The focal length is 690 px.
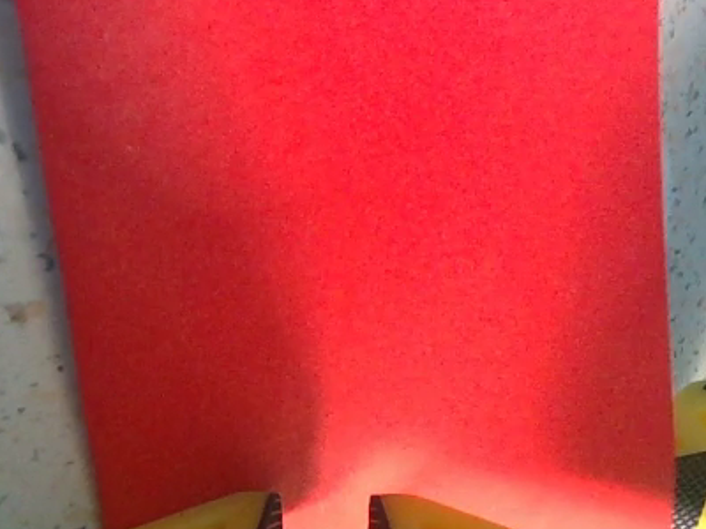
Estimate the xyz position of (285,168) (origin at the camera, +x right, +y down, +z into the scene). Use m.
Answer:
(-0.008, -0.011, 0.076)

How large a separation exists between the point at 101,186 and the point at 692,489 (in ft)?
0.388

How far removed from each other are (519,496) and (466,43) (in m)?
0.076

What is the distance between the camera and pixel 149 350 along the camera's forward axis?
7.1cm

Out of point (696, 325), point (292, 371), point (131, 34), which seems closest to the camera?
point (131, 34)

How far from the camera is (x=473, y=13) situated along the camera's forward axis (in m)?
0.088

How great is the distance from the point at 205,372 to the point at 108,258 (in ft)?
0.061

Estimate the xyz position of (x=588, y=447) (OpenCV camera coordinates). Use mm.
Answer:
(41, 32, 123)

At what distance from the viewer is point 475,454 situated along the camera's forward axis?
0.369 feet

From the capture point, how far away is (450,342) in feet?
0.337

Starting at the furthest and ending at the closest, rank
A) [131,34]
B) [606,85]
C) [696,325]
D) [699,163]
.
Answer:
[696,325] > [699,163] > [606,85] > [131,34]

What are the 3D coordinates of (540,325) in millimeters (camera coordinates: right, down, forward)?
(30, 10, 114)

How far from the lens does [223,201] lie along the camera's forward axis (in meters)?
0.072

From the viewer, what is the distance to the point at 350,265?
0.087m

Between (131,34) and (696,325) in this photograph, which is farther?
(696,325)

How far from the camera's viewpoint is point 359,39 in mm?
78

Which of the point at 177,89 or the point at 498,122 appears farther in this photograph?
the point at 498,122

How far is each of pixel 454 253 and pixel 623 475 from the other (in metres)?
0.060

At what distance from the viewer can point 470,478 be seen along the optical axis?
0.371 ft

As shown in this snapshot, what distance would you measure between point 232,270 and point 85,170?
0.066 feet

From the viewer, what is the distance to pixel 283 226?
0.078 metres
